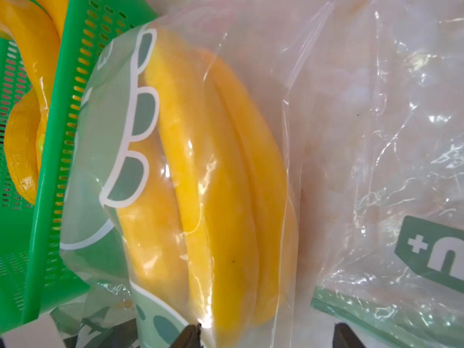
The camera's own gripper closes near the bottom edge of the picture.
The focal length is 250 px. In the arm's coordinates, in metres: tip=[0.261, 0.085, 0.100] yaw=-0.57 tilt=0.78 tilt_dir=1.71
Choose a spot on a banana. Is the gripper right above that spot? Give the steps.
Banana: pixel (213, 197)
Where the gripper would land: (329, 294)
Gap right in the picture: about -0.023 m
Gap up in the picture: about 0.053 m
Picture right, in the arm's axes = (cos(yaw), sin(yaw)) = (cos(-0.57), sin(-0.57)) = (0.842, -0.540)
Picture up, in the arm's axes = (-sin(yaw), cos(yaw)) = (0.540, 0.842)
Move = gap right * picture right + gap up * picture up = -0.023 * (0.842, -0.540) + 0.053 * (0.540, 0.842) = (0.009, 0.057) m
Target = tip + move = (0.261, 0.085) + (0.009, 0.057) = (0.270, 0.142) m
Length of the move = sqrt(0.009^2 + 0.057^2) = 0.058 m
Lined up (within 0.02 m)? 0.058 >= 0.02, so no
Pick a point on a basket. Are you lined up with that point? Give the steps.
Basket: pixel (55, 143)
Where the gripper would land: (329, 294)
Gap right in the picture: about -0.189 m
Gap up in the picture: about 0.101 m
Picture right, in the arm's axes = (cos(yaw), sin(yaw)) = (cos(-0.57), sin(-0.57)) = (0.842, -0.540)
Picture up, in the arm's axes = (-sin(yaw), cos(yaw)) = (0.540, 0.842)
Move = gap right * picture right + gap up * picture up = -0.189 * (0.842, -0.540) + 0.101 * (0.540, 0.842) = (-0.105, 0.187) m
Target = tip + move = (0.261, 0.085) + (-0.105, 0.187) = (0.156, 0.272) m
Length of the move = sqrt((-0.105)^2 + 0.187^2) = 0.214 m
Lined up (within 0.02 m)? 0.214 >= 0.02, so no
